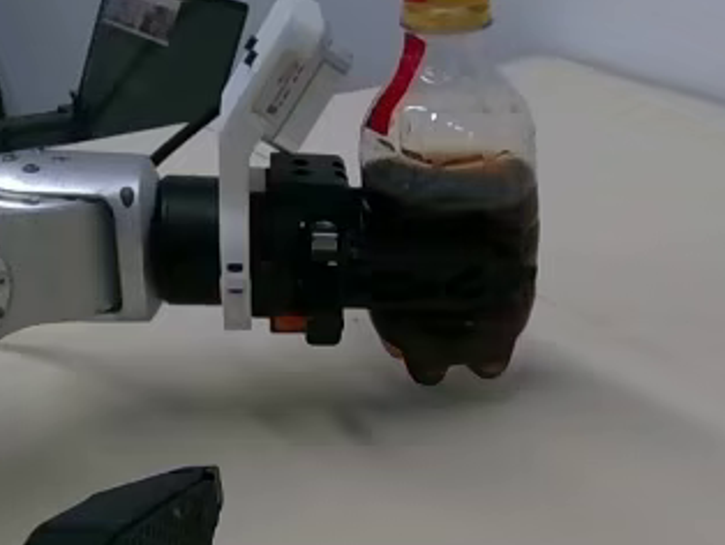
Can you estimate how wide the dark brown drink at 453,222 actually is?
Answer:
Something like 63 millimeters.
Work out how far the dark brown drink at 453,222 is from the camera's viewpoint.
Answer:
328 millimeters.
